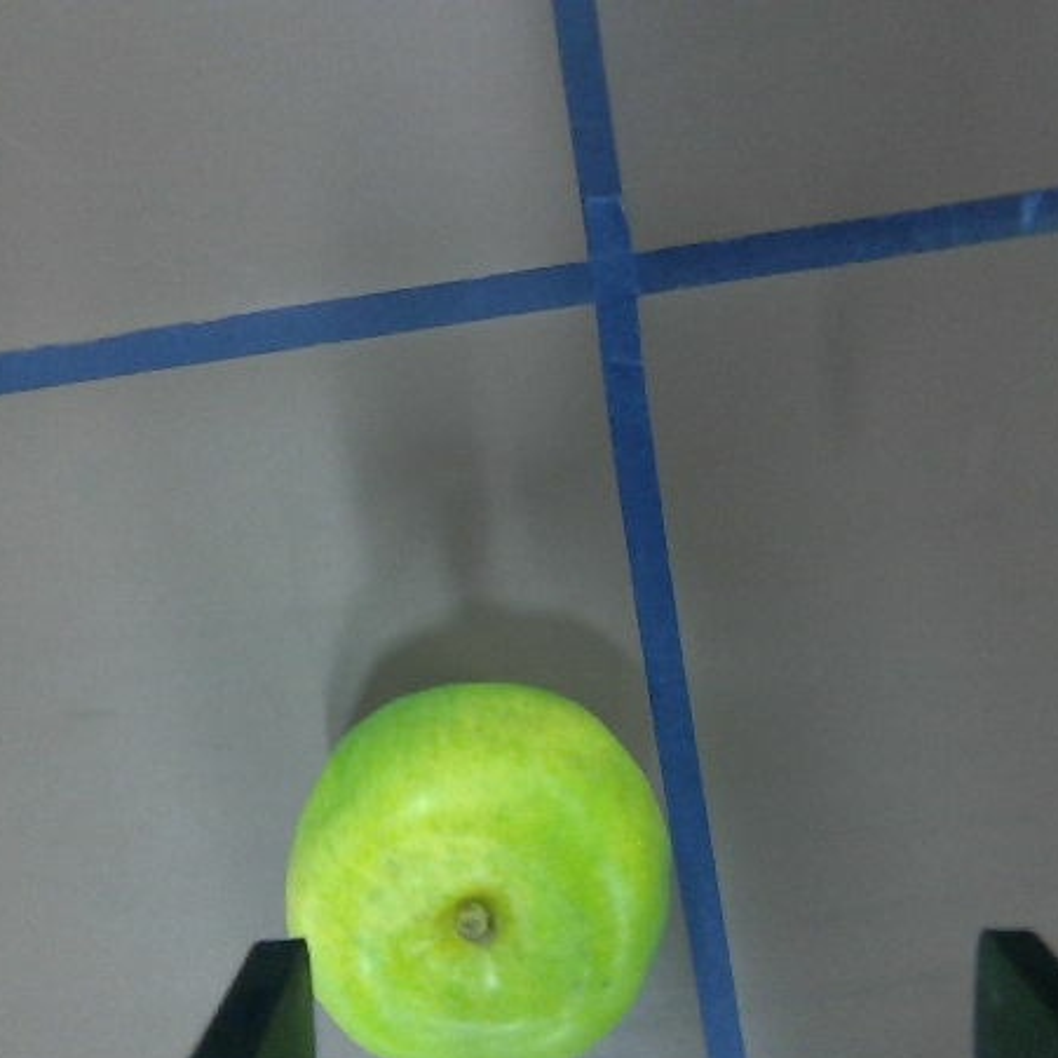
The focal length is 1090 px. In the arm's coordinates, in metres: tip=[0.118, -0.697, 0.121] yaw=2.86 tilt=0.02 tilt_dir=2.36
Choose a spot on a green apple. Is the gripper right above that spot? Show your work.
Green apple: at (482, 873)
Spot straight below the gripper: (613, 823)
Offset right in the image ≈ -0.026 m
Offset up in the image ≈ -0.008 m
Image right, in the arm's axes = (cos(yaw), sin(yaw)) = (cos(2.86), sin(2.86)) = (-0.961, 0.278)
Image up, in the arm's axes = (-sin(yaw), cos(yaw)) = (-0.278, -0.961)
Move = offset right × image right + offset up × image up = -0.026 × (-0.961, 0.278) + (-0.008) × (-0.278, -0.961) = (0.027, 0.000) m
New position = tip + move = (0.118, -0.697) + (0.027, 0.000) = (0.145, -0.697) m
Length of the move = √(0.027² + 0.000²) = 0.027 m
Lined up (within 0.02 m)? 0.027 ≥ 0.02, so no
